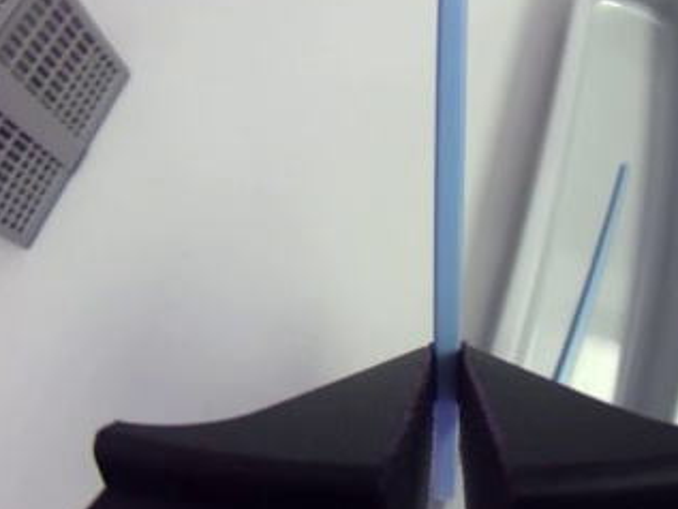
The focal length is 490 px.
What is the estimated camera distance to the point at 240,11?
0.31m

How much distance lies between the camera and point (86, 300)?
0.27 meters

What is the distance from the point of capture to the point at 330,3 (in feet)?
0.97

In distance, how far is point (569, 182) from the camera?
23.2 cm

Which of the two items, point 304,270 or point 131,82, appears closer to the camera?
point 304,270

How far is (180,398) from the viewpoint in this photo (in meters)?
0.24

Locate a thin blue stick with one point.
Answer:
(443, 108)

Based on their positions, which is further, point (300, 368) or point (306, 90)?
point (306, 90)

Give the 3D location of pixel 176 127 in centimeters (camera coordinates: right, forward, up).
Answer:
(-10.5, 28.7, 7.6)

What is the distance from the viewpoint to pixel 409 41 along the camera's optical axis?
276 mm

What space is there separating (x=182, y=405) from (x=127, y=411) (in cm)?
3.8

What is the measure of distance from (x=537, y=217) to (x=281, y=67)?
0.609ft

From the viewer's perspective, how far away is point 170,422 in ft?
0.78

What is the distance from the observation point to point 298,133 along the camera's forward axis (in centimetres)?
26.9

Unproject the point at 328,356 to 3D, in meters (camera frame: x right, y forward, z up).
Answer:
(-0.006, 0.232, -0.049)

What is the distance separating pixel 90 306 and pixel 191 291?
0.236ft

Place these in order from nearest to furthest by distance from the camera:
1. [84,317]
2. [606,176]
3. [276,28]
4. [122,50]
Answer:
[606,176] → [84,317] → [276,28] → [122,50]

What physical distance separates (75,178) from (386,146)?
8.20 inches
